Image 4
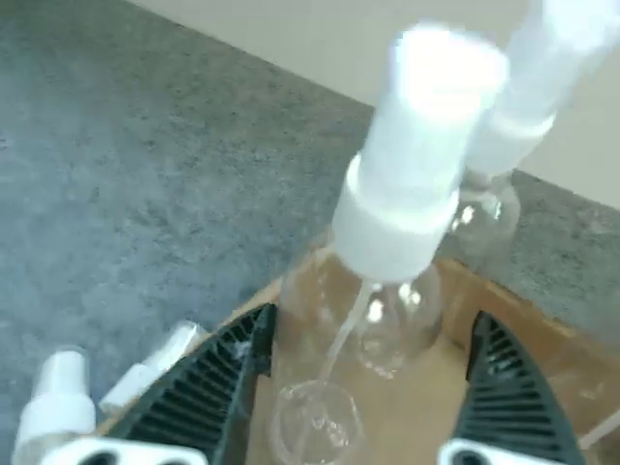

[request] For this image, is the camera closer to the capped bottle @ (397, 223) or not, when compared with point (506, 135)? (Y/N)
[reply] Y.
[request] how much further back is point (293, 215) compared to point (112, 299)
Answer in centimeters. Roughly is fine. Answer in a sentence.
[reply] Point (293, 215) sits 5 centimetres further back.
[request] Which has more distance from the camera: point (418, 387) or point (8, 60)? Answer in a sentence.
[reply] Point (8, 60) is further away.
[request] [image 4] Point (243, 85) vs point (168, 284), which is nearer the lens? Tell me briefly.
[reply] Point (168, 284), I think.
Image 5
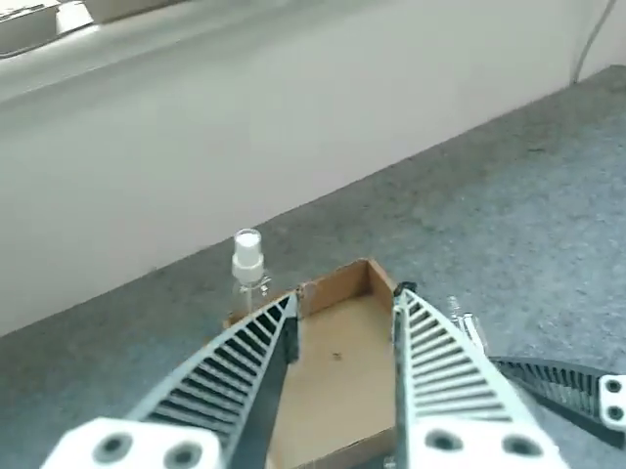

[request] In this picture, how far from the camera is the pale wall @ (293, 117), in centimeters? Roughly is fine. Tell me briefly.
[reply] Estimated at 51 centimetres.
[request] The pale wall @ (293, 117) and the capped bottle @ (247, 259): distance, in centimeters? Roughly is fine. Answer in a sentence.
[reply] The distance is about 24 centimetres.
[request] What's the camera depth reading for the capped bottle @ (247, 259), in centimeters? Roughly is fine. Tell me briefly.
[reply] 32 centimetres, roughly.
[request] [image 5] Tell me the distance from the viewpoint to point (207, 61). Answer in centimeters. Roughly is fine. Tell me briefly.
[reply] Looks like 43 centimetres.
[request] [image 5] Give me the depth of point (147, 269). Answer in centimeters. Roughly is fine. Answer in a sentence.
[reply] I'd estimate 53 centimetres.
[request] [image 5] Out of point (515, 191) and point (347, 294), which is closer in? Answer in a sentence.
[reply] It's point (347, 294).
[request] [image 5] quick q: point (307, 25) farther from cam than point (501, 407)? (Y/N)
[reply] Y.
